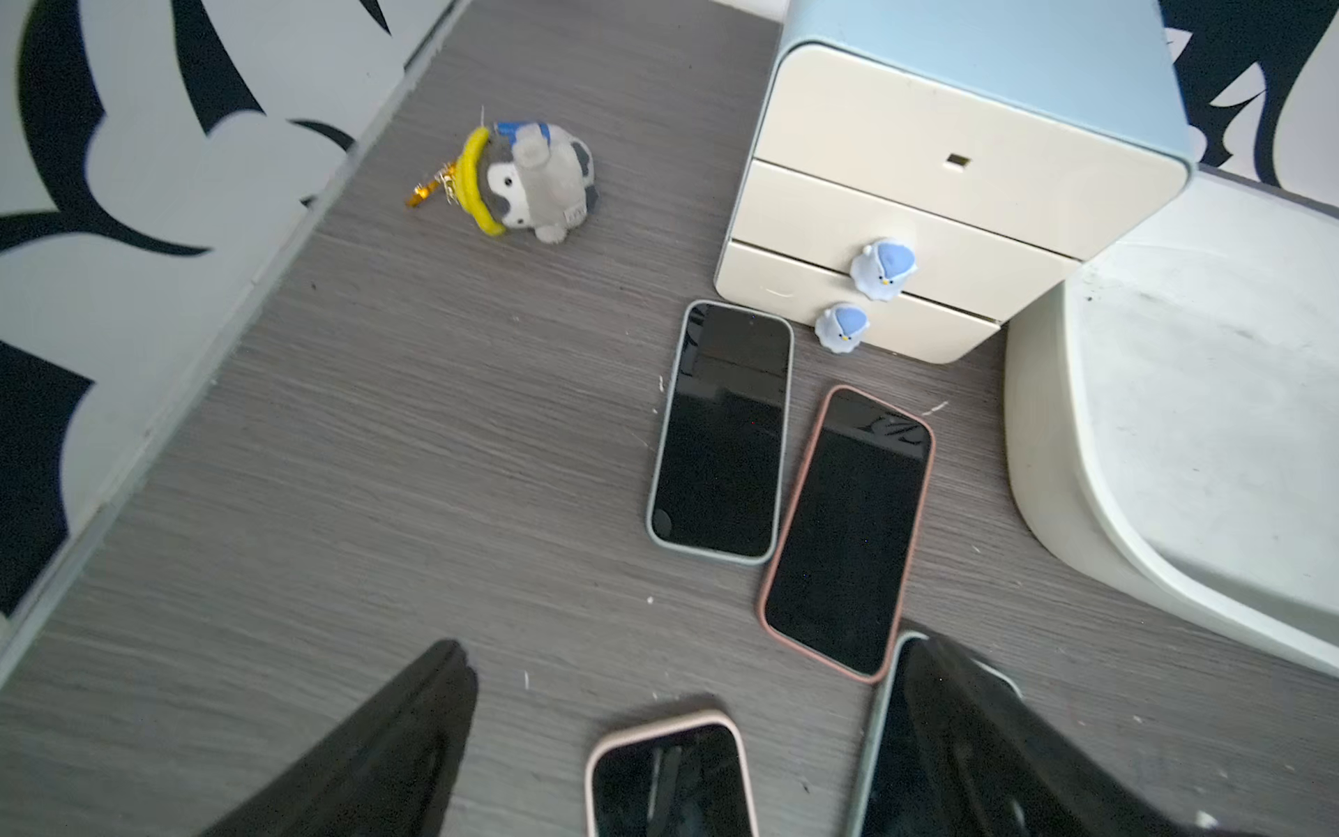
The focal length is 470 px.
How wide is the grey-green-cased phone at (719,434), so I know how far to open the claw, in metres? 0.075 m
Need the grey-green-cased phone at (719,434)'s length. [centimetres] 15.1 cm
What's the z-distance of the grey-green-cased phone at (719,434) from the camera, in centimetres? 28.3 cm
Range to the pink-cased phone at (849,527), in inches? 10.8 in
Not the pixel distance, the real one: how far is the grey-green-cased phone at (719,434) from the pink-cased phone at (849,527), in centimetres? 9.1 cm
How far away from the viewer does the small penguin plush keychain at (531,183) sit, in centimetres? 27.5 cm
